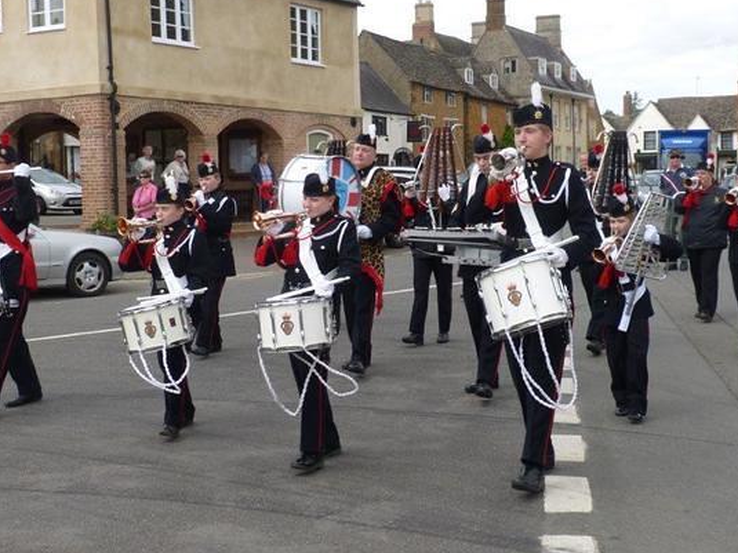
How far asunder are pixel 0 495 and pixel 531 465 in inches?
120

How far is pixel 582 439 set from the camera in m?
7.20

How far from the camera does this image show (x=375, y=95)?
53.3m

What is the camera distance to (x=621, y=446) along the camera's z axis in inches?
277

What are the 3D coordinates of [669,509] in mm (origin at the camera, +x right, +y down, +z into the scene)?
(1622, 1257, 5687)

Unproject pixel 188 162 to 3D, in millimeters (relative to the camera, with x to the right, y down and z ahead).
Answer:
(-4799, -3040, 28165)

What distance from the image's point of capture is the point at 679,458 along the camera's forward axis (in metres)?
6.73

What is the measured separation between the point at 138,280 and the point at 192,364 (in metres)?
8.36

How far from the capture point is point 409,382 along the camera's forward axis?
9.24m

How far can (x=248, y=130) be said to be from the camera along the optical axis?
30.8 meters

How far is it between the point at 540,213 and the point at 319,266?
1426 mm

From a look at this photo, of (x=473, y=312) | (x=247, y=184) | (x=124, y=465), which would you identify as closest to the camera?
(x=124, y=465)

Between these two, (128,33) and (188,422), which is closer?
(188,422)

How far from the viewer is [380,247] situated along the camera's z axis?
31.6ft

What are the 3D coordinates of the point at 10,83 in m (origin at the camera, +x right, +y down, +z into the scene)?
(-8.66, -4.66, 25.65)

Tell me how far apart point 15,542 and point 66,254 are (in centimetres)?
1107

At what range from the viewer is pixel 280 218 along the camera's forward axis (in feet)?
21.3

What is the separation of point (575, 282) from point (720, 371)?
8.09 meters

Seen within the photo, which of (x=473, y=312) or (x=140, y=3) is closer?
(x=473, y=312)

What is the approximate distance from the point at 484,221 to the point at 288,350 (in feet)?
6.63

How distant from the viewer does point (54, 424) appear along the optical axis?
308 inches

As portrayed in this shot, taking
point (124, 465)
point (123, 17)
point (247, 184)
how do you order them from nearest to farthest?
point (124, 465) < point (123, 17) < point (247, 184)

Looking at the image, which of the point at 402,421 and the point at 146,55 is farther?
the point at 146,55
